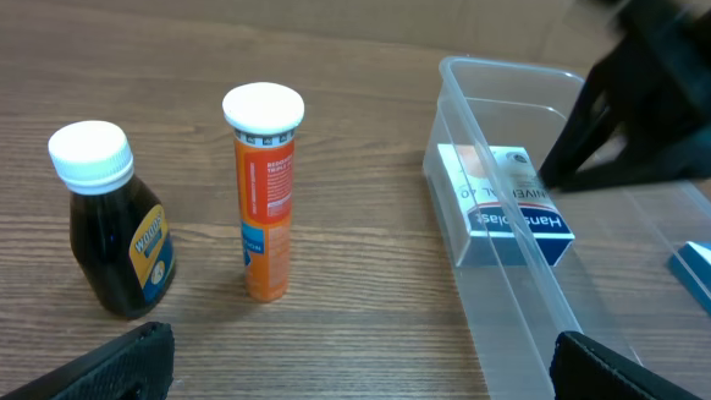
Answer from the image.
tcp to the bottle at pixel (120, 230) along the approach axis, how far
Approx. 0.094 m.
Determine whether the bottle at pixel (120, 230) is positioned to the right of the gripper in the frame. Return a boolean.
False
